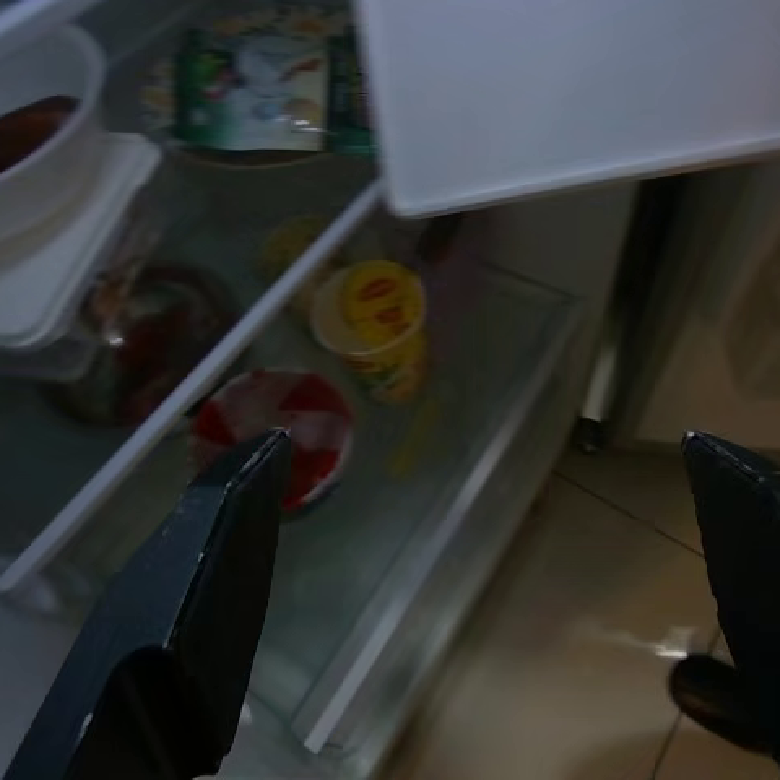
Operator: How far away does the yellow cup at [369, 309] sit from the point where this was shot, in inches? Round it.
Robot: 20
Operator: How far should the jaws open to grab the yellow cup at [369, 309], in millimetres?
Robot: 81
